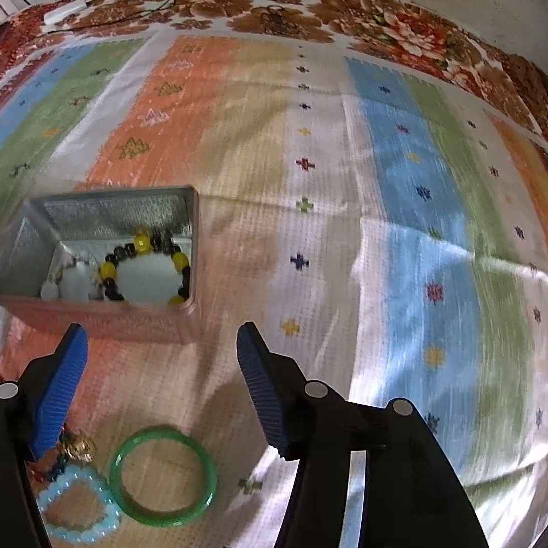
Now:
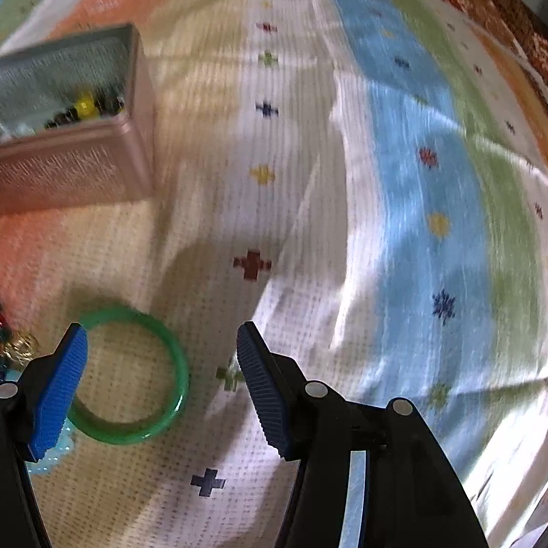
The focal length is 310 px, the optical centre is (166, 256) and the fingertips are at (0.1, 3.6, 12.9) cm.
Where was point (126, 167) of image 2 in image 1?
[183, 324]
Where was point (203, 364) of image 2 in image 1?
[228, 475]
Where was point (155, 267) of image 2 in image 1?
[197, 399]
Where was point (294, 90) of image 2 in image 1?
[324, 240]
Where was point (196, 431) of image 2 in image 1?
[217, 521]
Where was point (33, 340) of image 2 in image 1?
[92, 445]
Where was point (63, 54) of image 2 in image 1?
[128, 201]
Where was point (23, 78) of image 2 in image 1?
[88, 211]
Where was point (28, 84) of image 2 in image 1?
[91, 217]
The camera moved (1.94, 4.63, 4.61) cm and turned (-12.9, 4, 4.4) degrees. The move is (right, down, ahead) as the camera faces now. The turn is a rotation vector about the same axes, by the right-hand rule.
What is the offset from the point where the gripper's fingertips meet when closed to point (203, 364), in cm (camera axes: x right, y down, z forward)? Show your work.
Same point in image 1: (228, 475)
Lens distortion: too large to triangulate
Estimated depth ≈ 14.8 cm
Right of the camera ≈ 1.8 cm
Down from the camera ≈ 5.4 cm
Offset = (right, down, depth) - fingertips = (1.8, 5.4, 14.8) - (0.1, 3.6, 12.9) = (1.7, 1.8, 1.9) cm
Between the fingers? no
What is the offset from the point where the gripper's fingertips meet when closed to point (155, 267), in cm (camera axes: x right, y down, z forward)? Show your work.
Same point in image 1: (197, 399)
Lens distortion: too large to triangulate
Estimated depth ≈ 17.2 cm
Right of the camera = (x - centre x) * depth / focal length = (155 - 166) * 17.2 / 310 = -0.6 cm
Down from the camera = (y - centre y) * depth / focal length = (267 - 256) * 17.2 / 310 = 0.6 cm
Offset = (right, down, depth) - fingertips = (-0.6, 0.6, 17.2) - (0.1, 3.6, 12.9) = (-0.7, -3.0, 4.3) cm
Between the fingers? no
